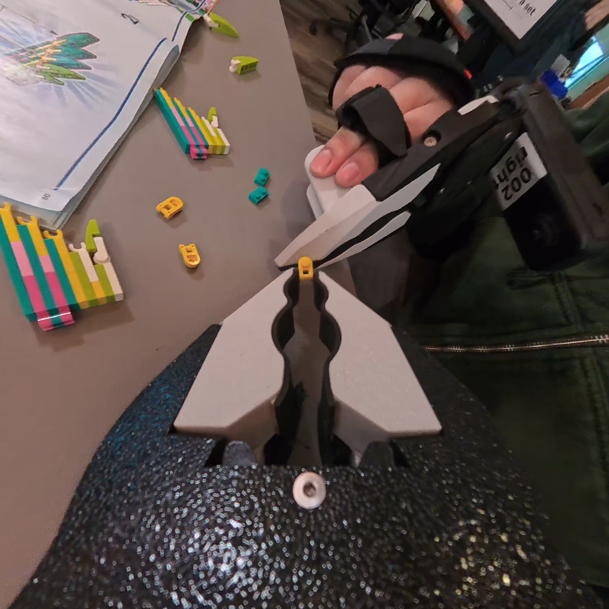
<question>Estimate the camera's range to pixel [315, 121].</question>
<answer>Close to 174.2 cm.</answer>
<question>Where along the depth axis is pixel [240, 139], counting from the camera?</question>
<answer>It's about 21.9 cm away.</answer>
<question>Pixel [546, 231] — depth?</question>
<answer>Somewhere near 15.6 cm.</answer>
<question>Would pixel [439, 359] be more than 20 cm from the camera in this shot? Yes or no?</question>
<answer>yes</answer>
